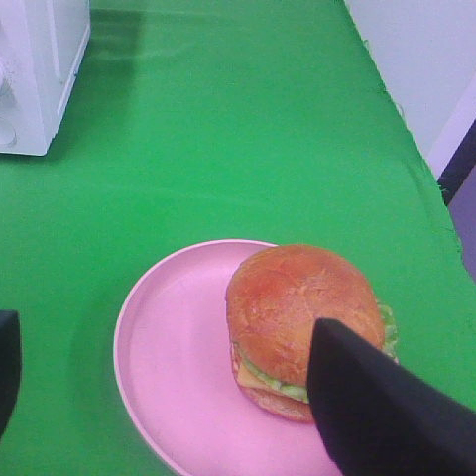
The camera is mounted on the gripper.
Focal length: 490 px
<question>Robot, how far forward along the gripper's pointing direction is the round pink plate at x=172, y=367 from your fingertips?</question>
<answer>0.208 m</answer>
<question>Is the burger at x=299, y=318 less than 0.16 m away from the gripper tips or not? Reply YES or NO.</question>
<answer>NO</answer>
